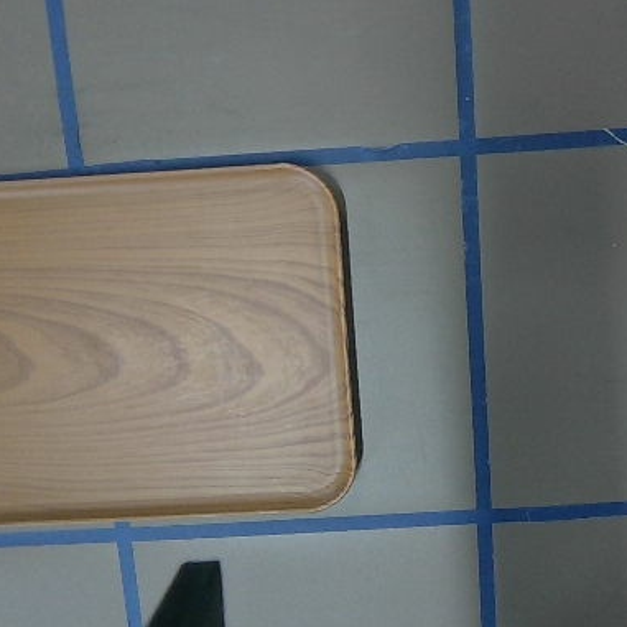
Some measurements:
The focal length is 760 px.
Does the end effector need a leftward or rightward shift to align with the tray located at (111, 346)? Answer in a sentence.
The answer is left.
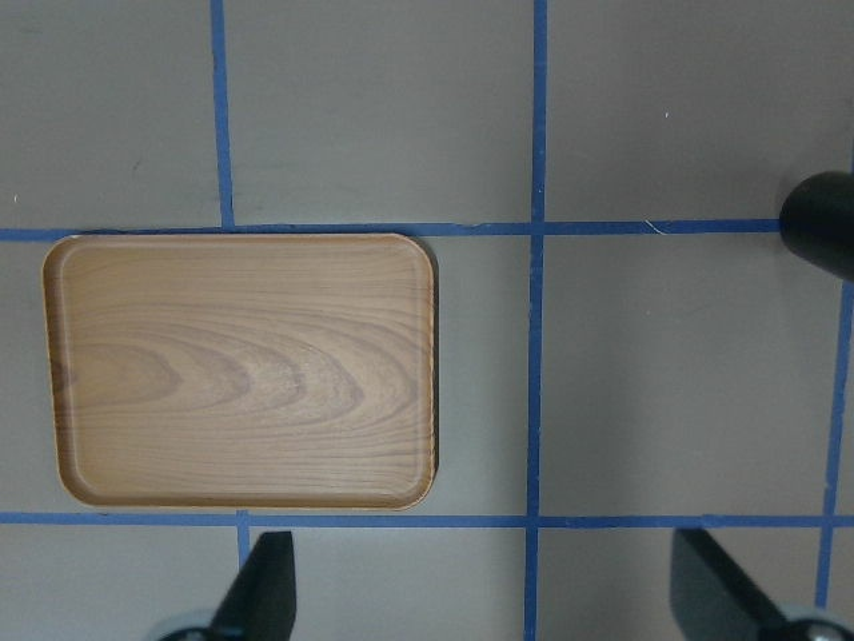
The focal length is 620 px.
Does the end effector need a leftward or rightward shift to align with the tray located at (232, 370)? Answer in a sentence.
The answer is left.
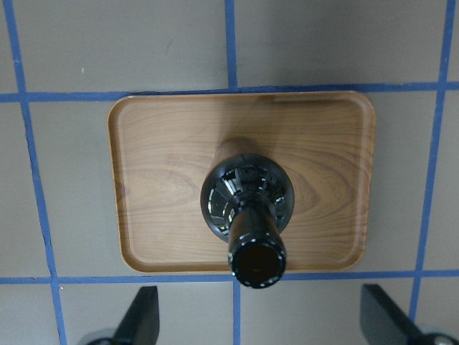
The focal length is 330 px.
Does the end effector need a leftward or rightward shift to align with the tray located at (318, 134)? Answer in a sentence.
The answer is right.
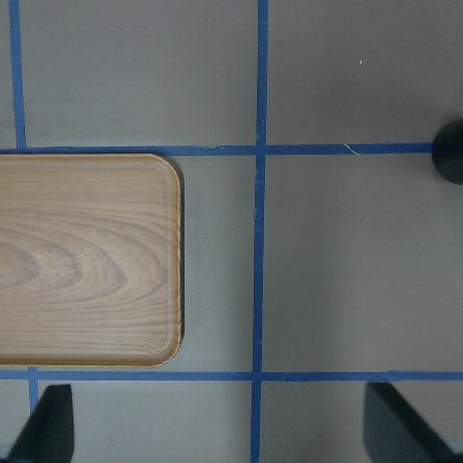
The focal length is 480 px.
Does the end effector need a leftward or rightward shift to align with the tray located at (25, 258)? Answer in a sentence.
The answer is left.
